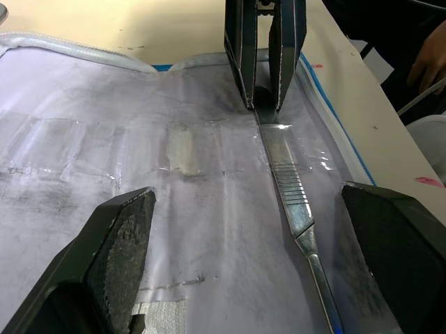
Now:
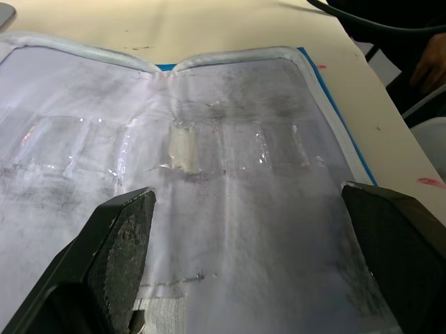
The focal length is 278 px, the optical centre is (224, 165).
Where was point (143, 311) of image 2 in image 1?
[143, 315]
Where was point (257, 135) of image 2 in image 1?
[255, 137]
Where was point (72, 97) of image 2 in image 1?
[68, 99]
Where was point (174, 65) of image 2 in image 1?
[170, 66]
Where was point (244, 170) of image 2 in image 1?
[243, 171]
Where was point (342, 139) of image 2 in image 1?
[340, 140]
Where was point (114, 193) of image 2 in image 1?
[112, 196]
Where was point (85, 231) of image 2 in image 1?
on the gripper
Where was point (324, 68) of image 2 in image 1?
[320, 67]
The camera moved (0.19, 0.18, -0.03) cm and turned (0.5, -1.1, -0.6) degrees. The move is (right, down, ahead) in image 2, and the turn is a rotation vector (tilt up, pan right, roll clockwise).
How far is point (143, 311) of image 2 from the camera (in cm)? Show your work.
Same point in image 1: (143, 315)
Lens distortion: small
Without the rotation = (143, 315) rotated by (-0.5, 1.1, 0.6) degrees = (147, 316)
Parallax in y = 316 − 311 = 5 px, too small to triangulate
Depth ≈ 8.1 cm
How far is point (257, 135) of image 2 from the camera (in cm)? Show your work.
Same point in image 1: (255, 137)
Lens distortion: small
Without the rotation = (255, 137) rotated by (-0.5, 1.1, 0.6) degrees = (261, 140)
Parallax in y = 140 − 135 = 5 px, too small to triangulate
Depth ≈ 12.4 cm
